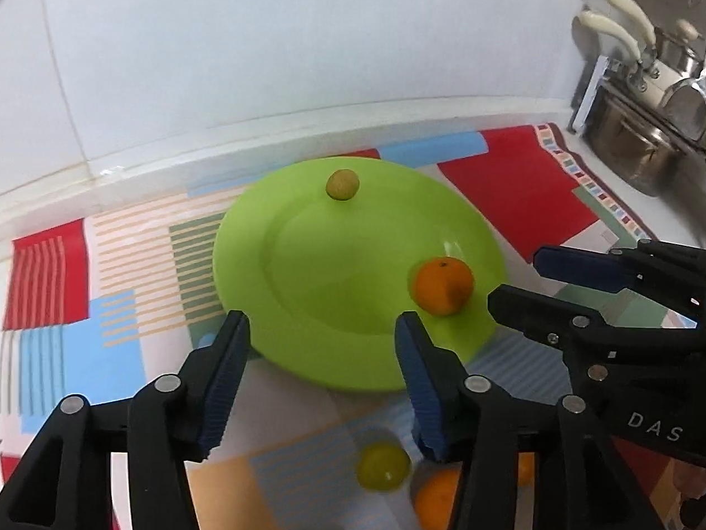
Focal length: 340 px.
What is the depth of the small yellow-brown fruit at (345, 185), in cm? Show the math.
Actual span ≈ 2.9 cm
Edges: (325, 185), (359, 185)
Span in pixels = 359 − 325 = 34 px
Depth = focal length × actual span / span in pixels = 340 × 2.9 / 34 = 29.0 cm
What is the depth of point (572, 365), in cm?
8.2
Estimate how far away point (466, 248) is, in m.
0.26
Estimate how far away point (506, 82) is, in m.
0.38
